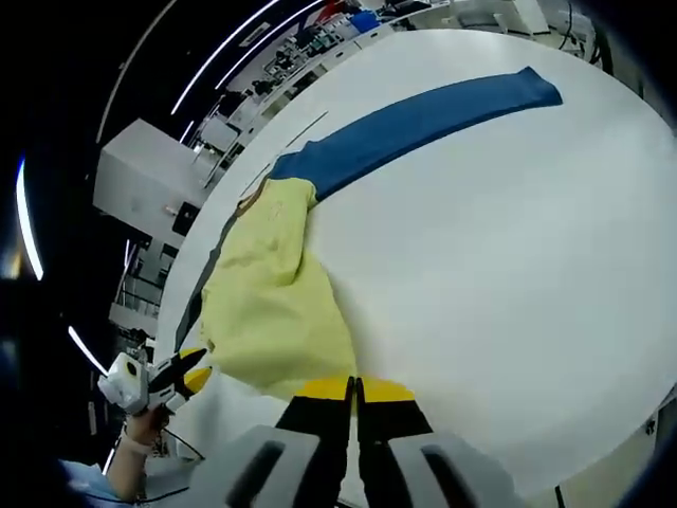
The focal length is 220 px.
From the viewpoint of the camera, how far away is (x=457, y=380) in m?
0.10

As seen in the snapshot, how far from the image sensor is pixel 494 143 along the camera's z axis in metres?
0.13

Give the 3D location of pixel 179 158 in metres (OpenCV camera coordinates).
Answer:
(-2.295, -1.501, 2.050)

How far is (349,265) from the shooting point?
176 mm

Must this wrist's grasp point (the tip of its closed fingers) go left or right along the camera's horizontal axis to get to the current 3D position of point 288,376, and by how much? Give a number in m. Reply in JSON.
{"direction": "left", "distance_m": 0.056}

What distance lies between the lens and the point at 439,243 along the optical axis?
0.14m

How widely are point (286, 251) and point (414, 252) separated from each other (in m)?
0.14

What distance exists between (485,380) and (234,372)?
0.19 meters

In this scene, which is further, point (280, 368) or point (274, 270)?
point (274, 270)

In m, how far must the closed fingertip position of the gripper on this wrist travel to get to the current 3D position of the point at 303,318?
0.05

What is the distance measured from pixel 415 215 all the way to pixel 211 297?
36.7cm

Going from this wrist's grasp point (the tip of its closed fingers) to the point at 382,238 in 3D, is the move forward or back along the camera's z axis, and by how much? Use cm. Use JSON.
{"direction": "forward", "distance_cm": 3.8}

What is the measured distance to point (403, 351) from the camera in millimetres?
124

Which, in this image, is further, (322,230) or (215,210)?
(215,210)

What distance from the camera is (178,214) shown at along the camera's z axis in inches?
77.63

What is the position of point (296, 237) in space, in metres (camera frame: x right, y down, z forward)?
(-0.055, -0.033, 0.224)

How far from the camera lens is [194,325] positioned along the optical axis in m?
0.41

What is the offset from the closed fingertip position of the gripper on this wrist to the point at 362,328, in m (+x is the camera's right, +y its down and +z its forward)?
(-0.003, -0.016, 0.020)

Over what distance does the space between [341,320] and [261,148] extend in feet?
2.26

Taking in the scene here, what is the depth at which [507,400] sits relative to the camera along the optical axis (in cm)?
7.6

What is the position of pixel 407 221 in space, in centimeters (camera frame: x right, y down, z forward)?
(4.2, -3.5, 15.7)

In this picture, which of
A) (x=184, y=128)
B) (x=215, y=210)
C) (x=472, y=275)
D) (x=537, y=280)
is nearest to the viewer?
(x=537, y=280)

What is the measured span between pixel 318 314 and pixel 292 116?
66.9 cm

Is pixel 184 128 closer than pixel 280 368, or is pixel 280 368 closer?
pixel 280 368

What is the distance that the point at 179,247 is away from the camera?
8.106ft

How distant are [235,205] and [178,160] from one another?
110.95 inches

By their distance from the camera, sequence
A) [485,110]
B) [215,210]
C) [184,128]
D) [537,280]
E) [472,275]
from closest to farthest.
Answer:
1. [537,280]
2. [472,275]
3. [485,110]
4. [215,210]
5. [184,128]
